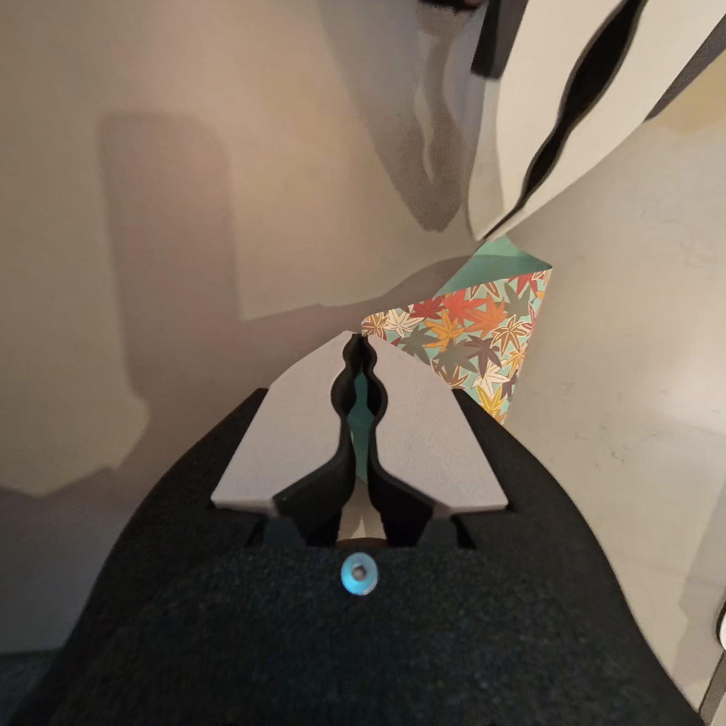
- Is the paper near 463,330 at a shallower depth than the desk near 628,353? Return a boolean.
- True
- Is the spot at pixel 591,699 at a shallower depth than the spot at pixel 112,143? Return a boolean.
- True
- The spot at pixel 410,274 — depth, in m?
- Roughly 0.163 meters.
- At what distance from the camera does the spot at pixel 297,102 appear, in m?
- Roughly 0.142 meters.
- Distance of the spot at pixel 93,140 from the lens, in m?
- Roughly 0.127 meters.
